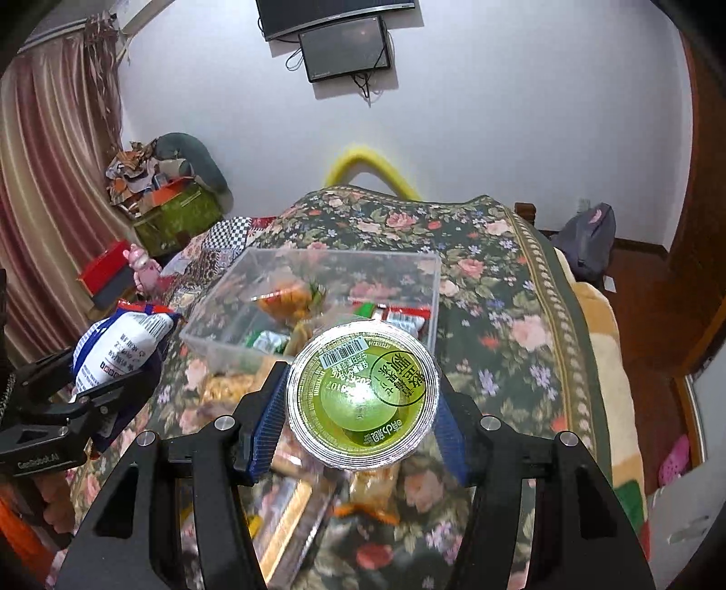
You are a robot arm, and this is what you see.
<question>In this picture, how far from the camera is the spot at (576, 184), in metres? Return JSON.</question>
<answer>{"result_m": 1.057}</answer>
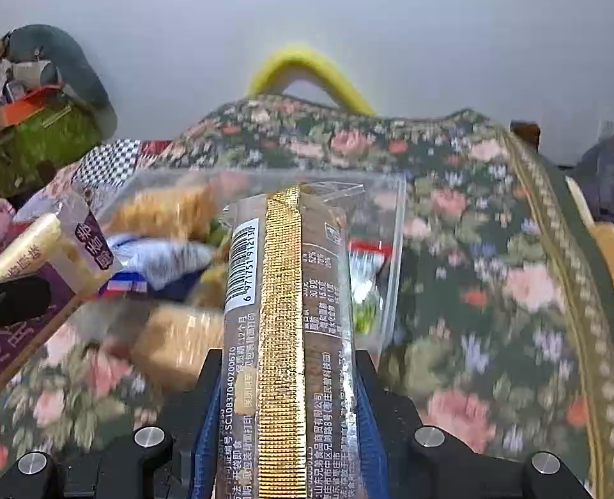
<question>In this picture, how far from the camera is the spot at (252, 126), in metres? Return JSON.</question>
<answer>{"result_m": 0.621}</answer>
